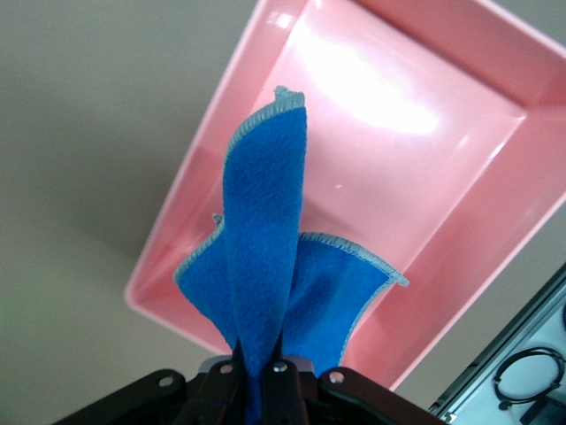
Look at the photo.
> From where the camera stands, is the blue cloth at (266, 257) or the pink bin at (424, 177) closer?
The blue cloth
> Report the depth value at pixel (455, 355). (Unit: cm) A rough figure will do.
39cm
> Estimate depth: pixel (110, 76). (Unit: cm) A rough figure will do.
33cm
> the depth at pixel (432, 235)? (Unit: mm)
349mm
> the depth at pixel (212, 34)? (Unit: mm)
312mm
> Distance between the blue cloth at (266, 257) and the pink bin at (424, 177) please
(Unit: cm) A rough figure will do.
25cm
